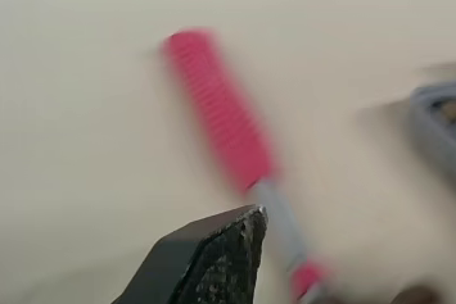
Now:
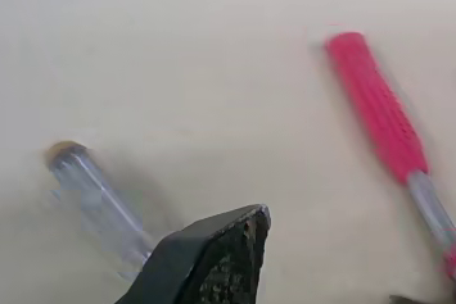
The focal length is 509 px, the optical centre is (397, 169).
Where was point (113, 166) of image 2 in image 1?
out of view
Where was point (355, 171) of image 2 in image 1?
hidden
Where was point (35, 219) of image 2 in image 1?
out of view
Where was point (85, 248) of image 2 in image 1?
out of view
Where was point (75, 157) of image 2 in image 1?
out of view
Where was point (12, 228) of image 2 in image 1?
out of view
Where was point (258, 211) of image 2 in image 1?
on the gripper
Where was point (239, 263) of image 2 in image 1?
on the gripper
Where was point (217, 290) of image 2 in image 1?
on the gripper
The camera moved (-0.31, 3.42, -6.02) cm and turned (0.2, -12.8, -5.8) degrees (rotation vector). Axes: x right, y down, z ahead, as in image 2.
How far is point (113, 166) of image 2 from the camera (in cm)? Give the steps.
In image 1: out of view, so can't triangulate
Estimated depth ~ 19.0 cm
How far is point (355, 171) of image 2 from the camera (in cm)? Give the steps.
In image 1: hidden, so can't triangulate
Estimated depth ~ 22.1 cm
